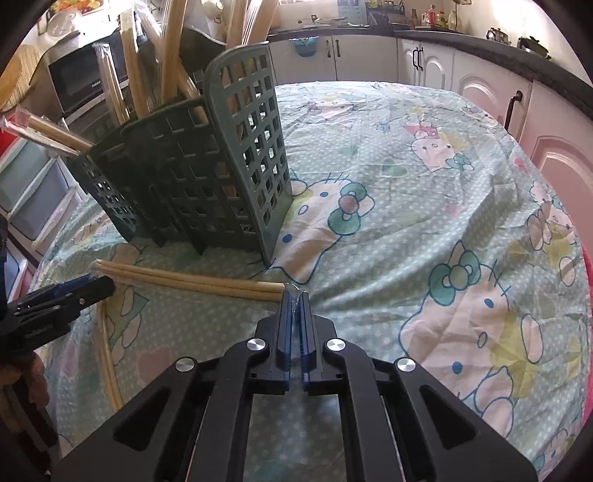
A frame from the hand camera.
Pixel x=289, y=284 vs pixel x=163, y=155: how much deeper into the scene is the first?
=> about 0.037 metres
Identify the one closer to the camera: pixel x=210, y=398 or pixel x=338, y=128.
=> pixel x=210, y=398
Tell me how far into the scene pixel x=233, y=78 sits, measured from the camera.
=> about 0.077 metres
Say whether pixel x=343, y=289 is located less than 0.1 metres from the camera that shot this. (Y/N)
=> N
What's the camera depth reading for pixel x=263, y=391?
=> about 0.065 metres
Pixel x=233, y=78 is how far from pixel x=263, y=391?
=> about 0.124 metres
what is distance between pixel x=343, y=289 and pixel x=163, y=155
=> about 0.121 metres
